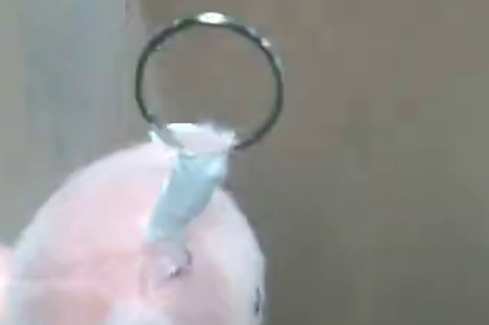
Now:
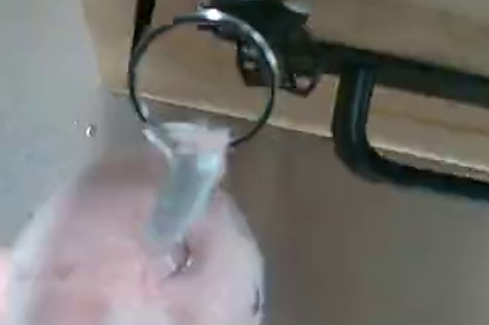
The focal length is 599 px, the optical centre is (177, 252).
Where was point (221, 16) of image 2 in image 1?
moved
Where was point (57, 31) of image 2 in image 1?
out of view
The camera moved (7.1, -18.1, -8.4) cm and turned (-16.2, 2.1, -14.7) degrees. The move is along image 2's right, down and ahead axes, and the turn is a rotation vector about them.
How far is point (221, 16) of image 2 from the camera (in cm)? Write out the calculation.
In image 1: it moved, so can't triangulate
Depth by eye ≈ 13.0 cm
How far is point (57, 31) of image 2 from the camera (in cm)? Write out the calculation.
In image 1: out of view, so can't triangulate
Depth by eye ≈ 39.5 cm
